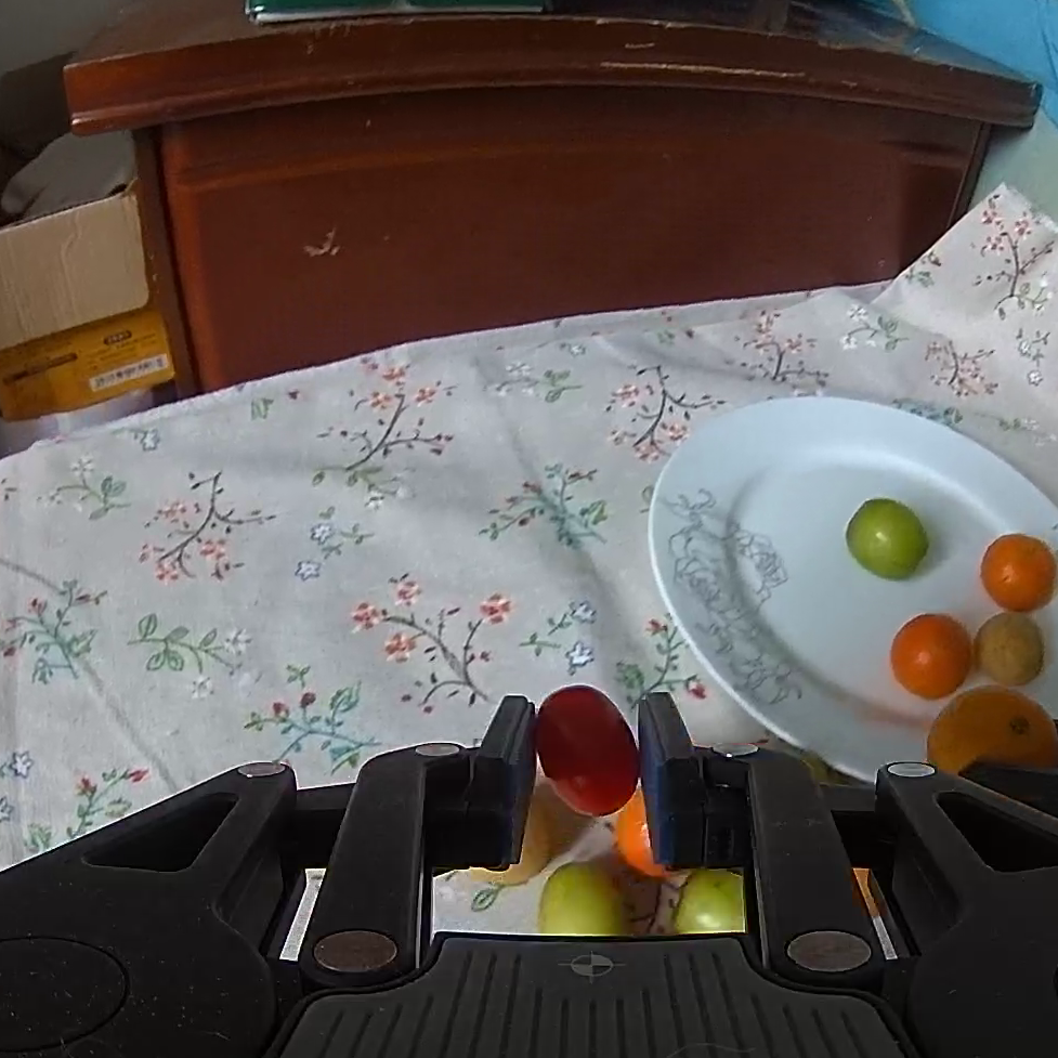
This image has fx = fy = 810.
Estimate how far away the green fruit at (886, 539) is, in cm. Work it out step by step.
Physical size ≈ 2.9 cm
Opposite edges: (866, 570), (908, 507)
Size in pixels = √((908 - 866)² + (570 - 507)²) = 76 px
Distance = focal length · physical size / size in pixels = 810 · 2.9 / 76 = 30.9 cm
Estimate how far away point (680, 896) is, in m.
0.20
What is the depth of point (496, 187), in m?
0.33
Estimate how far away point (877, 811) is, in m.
0.09
